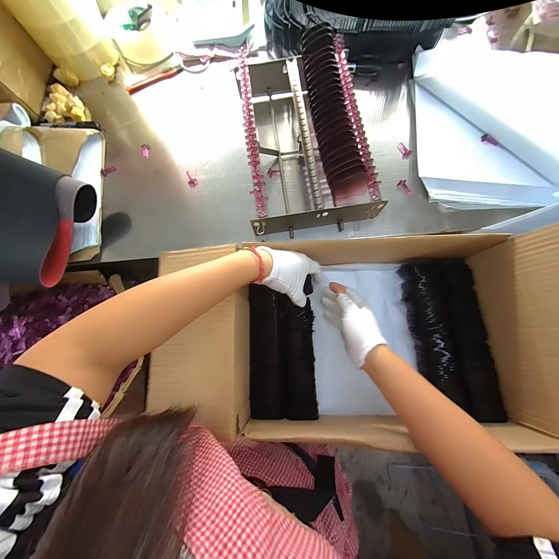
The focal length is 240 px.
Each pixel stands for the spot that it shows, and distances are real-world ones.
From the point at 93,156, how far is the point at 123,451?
1.729ft

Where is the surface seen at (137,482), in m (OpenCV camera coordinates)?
(-0.106, 0.152, 0.178)

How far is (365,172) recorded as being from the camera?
33.8 centimetres

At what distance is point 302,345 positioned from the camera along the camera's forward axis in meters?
0.410

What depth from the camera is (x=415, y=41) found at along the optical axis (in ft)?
1.576

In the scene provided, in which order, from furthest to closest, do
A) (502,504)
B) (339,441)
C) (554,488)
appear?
(554,488), (339,441), (502,504)

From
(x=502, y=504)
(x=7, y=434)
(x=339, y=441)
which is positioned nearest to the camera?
(x=7, y=434)

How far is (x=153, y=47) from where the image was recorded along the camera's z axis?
20.07 inches

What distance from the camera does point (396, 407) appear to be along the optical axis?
0.995ft

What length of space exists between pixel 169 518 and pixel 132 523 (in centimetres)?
2.7

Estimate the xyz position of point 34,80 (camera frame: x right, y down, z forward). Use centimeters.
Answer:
(-51.0, -41.5, 49.6)

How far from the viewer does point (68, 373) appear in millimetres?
191

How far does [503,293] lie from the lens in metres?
0.366

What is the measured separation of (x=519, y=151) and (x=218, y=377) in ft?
2.030

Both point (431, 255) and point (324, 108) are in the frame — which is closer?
point (324, 108)

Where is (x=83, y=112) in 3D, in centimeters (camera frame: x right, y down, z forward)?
(-40.5, -34.6, 49.2)

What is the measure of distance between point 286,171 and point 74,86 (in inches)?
20.26

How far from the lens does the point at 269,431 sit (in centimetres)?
32.7

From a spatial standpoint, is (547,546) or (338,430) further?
(338,430)

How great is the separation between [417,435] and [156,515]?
282mm

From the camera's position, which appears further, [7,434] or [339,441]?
[339,441]

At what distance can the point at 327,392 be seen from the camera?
0.416 m

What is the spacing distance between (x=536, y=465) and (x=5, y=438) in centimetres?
168.0
